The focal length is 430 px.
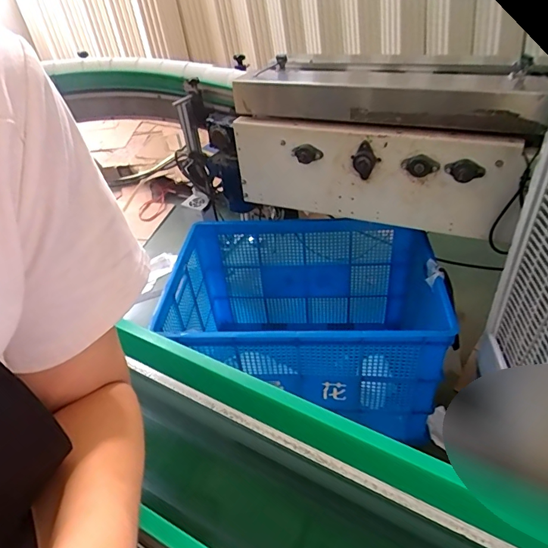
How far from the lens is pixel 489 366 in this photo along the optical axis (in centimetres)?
110.7

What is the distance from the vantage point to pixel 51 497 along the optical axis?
0.752ft

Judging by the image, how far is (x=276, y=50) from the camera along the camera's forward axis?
260.9cm

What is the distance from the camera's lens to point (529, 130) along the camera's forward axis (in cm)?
90.0

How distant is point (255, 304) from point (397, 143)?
80.4 cm

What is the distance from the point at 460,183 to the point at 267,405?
2.772 ft

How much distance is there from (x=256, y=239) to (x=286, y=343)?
1.632 feet

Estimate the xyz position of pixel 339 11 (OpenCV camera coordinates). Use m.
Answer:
(0.328, -1.318, 2.161)

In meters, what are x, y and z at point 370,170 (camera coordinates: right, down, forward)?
(0.256, -0.273, 1.138)

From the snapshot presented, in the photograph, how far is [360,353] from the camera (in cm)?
109.1

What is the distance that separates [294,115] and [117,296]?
1.025 metres

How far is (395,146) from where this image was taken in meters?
1.079

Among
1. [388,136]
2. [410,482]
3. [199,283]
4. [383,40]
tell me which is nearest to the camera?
[410,482]

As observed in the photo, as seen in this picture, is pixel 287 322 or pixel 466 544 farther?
pixel 287 322

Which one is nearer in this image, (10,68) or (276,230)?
(10,68)

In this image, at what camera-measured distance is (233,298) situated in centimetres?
163.6

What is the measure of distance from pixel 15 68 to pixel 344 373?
3.489 feet

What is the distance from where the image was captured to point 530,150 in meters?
0.967

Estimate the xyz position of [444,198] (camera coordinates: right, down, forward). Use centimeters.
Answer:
(43.0, -19.1, 108.8)

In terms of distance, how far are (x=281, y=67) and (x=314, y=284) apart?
72.7 cm

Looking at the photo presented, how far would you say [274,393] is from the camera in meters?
0.378

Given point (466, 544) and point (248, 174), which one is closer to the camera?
point (466, 544)

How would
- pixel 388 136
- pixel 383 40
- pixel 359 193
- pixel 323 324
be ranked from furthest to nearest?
pixel 383 40 > pixel 323 324 > pixel 359 193 > pixel 388 136
